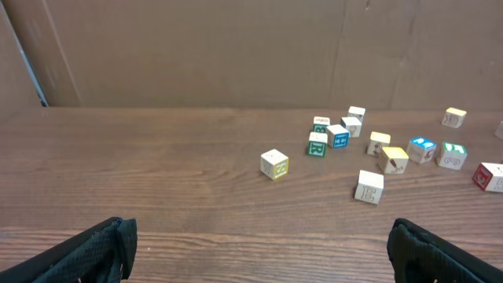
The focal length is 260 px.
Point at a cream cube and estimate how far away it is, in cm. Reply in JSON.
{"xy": [371, 180], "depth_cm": 33.6}
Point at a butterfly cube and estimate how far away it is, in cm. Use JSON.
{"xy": [421, 146], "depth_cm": 41.1}
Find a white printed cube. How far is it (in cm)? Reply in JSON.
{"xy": [273, 158], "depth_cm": 38.3}
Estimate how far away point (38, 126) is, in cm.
54.3
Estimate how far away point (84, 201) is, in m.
0.35
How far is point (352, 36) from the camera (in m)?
0.54
